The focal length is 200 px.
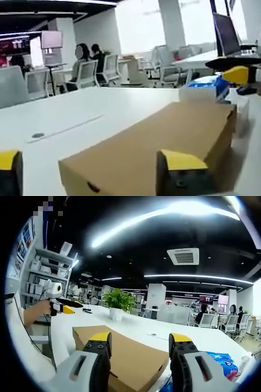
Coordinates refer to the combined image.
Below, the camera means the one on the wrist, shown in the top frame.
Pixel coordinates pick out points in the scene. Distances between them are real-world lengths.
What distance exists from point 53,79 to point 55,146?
12.269 feet

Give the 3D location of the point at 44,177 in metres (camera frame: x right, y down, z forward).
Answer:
(-0.161, 0.165, 0.339)

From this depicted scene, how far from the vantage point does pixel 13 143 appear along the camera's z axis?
0.496m

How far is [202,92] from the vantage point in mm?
429

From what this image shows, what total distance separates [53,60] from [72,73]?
0.953 meters

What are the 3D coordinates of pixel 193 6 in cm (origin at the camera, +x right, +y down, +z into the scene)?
(168.2, -214.4, 428.5)

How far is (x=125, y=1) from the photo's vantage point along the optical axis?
17.016ft

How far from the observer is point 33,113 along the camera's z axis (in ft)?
2.675

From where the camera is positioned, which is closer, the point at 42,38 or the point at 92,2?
the point at 42,38

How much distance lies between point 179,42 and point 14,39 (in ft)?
12.512

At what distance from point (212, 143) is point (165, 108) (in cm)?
17.7

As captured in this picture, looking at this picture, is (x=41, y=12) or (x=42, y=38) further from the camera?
(x=41, y=12)

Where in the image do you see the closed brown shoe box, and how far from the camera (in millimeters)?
(132, 159), 233 millimeters

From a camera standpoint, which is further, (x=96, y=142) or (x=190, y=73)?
(x=190, y=73)

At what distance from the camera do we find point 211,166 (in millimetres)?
243

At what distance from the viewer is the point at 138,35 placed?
5278 mm

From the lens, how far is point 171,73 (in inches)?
114.35

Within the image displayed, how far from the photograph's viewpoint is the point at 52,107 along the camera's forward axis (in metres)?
0.896
